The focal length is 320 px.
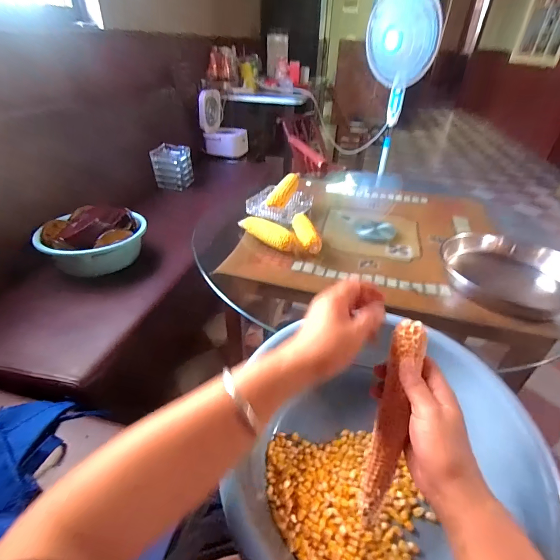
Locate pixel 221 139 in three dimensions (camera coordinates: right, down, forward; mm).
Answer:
(-343, -831, 1901)

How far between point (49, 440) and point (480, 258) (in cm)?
101.0

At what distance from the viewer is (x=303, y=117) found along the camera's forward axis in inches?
86.92

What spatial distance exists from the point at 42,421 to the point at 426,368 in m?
0.70

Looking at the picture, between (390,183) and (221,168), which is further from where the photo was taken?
(390,183)

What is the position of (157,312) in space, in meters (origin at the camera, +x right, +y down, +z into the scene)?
(-0.317, 0.084, 0.837)

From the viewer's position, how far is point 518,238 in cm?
212.0

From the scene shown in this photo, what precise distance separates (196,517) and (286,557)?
0.12 meters

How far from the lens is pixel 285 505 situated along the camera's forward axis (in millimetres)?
394

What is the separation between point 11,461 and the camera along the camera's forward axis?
0.56m

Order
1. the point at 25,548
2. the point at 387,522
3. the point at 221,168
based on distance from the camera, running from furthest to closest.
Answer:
the point at 221,168 → the point at 387,522 → the point at 25,548

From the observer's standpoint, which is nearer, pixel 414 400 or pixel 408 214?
pixel 414 400

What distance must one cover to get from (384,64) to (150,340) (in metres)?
2.06

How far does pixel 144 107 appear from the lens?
5.644 ft

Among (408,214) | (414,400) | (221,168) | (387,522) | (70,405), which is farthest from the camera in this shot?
(221,168)

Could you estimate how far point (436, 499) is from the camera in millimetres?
270

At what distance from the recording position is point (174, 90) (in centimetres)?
183.2

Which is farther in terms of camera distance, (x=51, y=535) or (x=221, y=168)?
(x=221, y=168)

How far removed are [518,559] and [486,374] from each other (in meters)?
0.20

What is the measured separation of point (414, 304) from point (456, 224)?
407mm

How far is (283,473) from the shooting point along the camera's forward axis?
42.3cm

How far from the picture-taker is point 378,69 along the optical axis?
1.98 meters

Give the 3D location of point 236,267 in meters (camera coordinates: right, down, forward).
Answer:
(-0.095, -0.027, 0.714)
